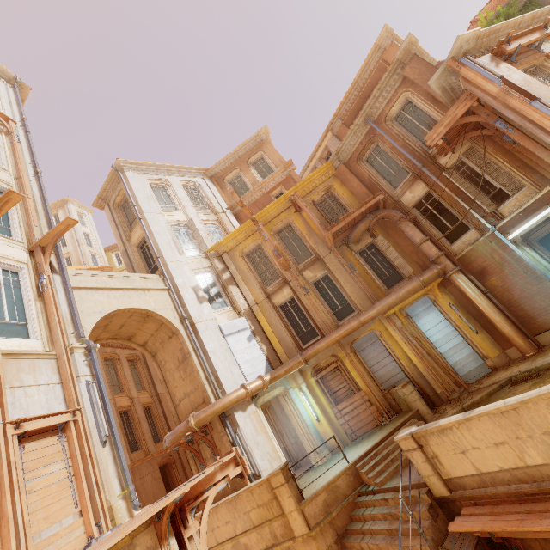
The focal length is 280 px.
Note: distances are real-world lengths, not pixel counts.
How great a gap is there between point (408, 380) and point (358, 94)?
1707 cm

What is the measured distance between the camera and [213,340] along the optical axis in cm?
1297

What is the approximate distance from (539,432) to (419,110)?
43.5ft

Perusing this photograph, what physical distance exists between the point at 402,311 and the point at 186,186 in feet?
54.5

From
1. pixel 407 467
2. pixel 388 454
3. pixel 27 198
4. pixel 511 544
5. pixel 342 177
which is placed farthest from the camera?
pixel 342 177

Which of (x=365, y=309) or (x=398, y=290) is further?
(x=365, y=309)

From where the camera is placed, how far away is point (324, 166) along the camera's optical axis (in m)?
15.8

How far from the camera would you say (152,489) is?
53.0 ft

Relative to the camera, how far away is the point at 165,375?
13414 mm

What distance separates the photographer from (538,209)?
10.0 metres

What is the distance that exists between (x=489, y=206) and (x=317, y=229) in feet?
24.9

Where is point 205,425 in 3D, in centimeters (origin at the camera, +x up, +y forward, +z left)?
(-624, 1138, 286)

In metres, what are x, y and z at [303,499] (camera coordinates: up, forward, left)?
(-7.30, 8.94, -0.94)

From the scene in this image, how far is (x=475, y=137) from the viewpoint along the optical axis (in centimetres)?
1111

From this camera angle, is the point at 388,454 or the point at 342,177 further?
the point at 342,177

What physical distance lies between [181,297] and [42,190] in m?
7.01

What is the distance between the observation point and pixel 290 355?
1407 cm

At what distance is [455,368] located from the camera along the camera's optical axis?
472 inches

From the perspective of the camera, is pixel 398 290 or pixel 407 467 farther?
pixel 398 290

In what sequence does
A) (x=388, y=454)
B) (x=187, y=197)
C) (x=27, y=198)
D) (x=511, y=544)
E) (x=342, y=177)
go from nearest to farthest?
(x=511, y=544), (x=388, y=454), (x=27, y=198), (x=342, y=177), (x=187, y=197)

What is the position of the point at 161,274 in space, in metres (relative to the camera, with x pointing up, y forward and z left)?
(0.02, 14.91, 6.13)

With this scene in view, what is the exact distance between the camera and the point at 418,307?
42.7 feet

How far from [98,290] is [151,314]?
7.70 ft
